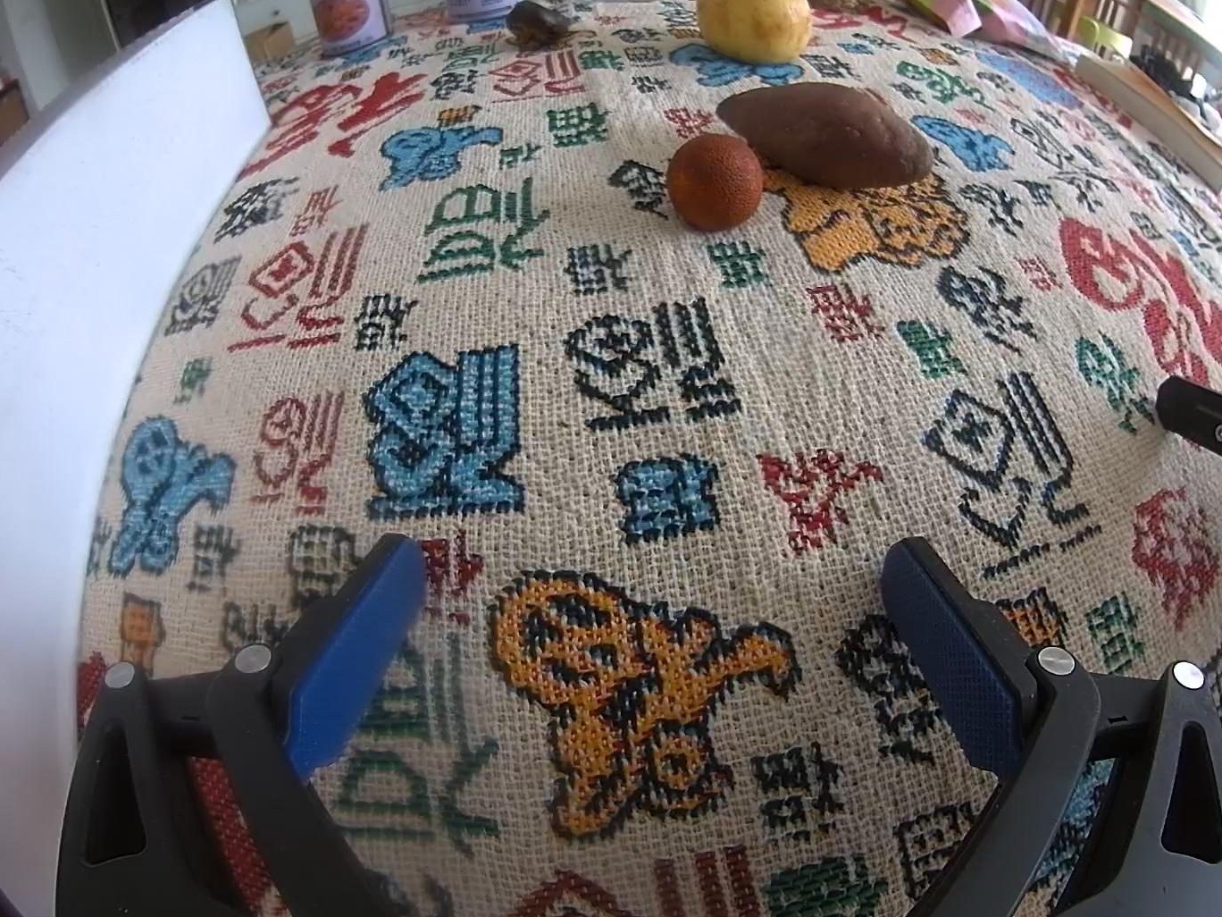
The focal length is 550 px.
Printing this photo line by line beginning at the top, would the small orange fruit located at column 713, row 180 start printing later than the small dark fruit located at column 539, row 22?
yes
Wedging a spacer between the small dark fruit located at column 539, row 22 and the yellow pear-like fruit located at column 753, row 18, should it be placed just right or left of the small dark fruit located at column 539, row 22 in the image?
right
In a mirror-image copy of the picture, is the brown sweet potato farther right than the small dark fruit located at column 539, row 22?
no
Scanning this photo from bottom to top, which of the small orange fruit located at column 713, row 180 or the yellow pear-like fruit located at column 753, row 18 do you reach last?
the yellow pear-like fruit
